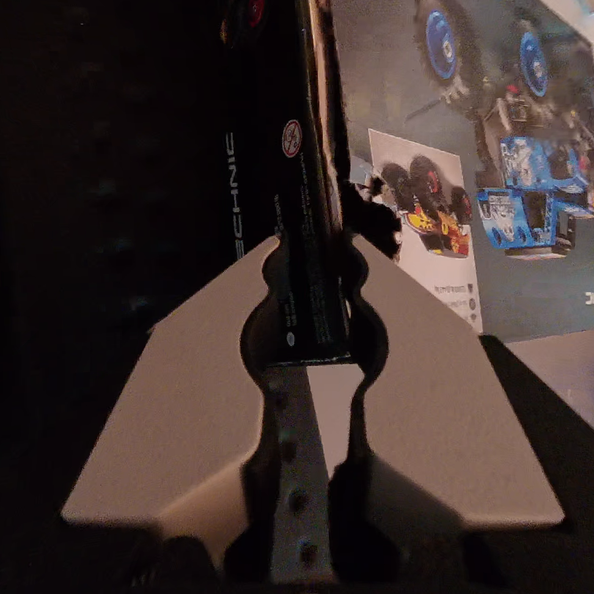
Where along the depth axis is the spot at [236, 478], counting from the camera?
=> Roughly 2.7 inches.
quick q: the spot at [151, 183] under 5 inches from the cam? Yes or no?
=> no
From the camera, how far is the spot at [158, 139]?
=> Roughly 7.5 inches.
